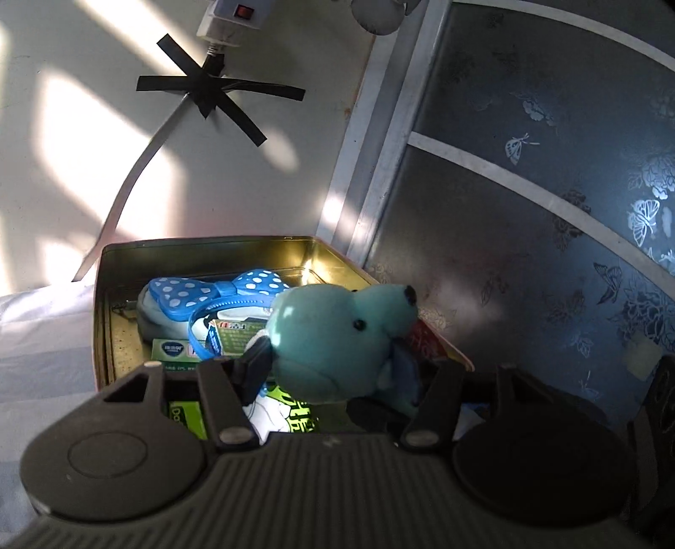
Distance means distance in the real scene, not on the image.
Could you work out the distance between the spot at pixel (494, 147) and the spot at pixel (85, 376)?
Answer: 54.7cm
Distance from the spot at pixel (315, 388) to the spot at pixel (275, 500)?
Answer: 8.2cm
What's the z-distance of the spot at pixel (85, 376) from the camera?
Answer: 21.2cm
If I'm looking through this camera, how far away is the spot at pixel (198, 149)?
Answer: 35.5cm
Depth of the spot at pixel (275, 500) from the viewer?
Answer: 4.3cm
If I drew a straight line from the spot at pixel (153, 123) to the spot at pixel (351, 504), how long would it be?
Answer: 39.1cm
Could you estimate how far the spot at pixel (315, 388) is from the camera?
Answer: 12.4cm
